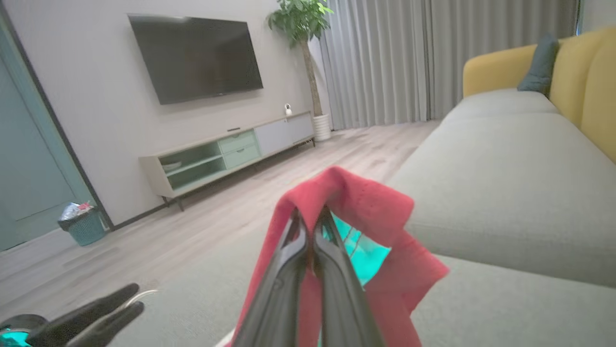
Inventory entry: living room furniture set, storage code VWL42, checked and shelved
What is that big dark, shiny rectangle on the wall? It is a flat-screen television.
Quick one: depth of the cloth near (356, 197), in meters? Leave out the unit. 0.09
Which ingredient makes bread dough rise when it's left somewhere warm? Yeast
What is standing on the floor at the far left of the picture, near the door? A small trash bin
Which is the far one, the spot at (382, 41) or the spot at (283, 126)? spot at (382, 41)
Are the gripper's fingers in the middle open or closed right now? Closed, or nearly so
What's the camera depth reading for the spot at (288, 292), in meters? Leave out the unit. 0.07
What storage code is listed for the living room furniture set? VWL42
Depth order question: does the spot at (221, 192) come after the spot at (110, 237) going away from the camera? Yes or no? yes
